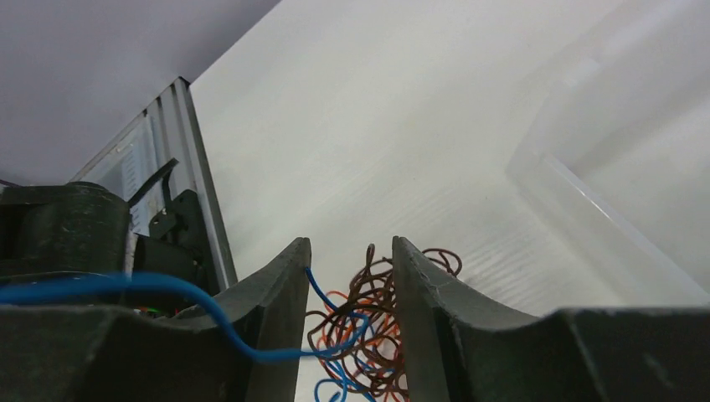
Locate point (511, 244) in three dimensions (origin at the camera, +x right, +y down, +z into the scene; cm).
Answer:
(9.9, 2.6, 22.5)

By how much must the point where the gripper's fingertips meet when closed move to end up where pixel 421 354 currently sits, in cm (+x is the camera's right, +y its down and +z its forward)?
(1.7, 1.8, -6.8)

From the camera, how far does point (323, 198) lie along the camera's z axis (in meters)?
0.310

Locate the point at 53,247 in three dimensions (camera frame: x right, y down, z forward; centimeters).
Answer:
(-19.0, 2.9, 22.8)

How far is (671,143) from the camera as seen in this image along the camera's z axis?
202 millimetres

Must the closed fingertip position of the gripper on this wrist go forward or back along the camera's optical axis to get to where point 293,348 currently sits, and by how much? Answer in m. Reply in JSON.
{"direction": "back", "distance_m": 0.048}

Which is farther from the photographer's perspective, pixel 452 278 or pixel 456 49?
pixel 456 49

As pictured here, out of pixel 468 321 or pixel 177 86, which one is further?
pixel 177 86

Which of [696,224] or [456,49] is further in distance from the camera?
[456,49]

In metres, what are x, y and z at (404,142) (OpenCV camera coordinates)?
(0.041, -0.048, 0.290)

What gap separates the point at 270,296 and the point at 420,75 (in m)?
0.268

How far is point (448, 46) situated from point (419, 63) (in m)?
0.027

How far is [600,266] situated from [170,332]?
21.1 centimetres

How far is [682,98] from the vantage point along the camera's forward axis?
207 mm

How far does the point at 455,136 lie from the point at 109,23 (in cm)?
44.1

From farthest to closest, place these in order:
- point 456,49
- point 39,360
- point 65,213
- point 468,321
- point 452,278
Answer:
point 456,49, point 65,213, point 452,278, point 468,321, point 39,360

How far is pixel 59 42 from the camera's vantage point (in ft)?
1.411

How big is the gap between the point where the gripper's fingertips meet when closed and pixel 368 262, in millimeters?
116

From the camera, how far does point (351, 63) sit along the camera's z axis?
353 mm

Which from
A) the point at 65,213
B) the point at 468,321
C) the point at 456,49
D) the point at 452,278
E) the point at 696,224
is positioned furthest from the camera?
the point at 456,49

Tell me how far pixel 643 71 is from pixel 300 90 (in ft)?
0.924

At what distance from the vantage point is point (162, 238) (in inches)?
15.02

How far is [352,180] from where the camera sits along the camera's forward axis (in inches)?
11.91

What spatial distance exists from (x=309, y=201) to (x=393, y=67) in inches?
5.59

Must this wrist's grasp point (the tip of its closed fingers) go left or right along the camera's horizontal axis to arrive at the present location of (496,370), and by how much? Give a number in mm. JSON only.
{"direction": "right", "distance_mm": 20}

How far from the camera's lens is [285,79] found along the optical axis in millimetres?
394

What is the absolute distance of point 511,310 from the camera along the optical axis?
75mm
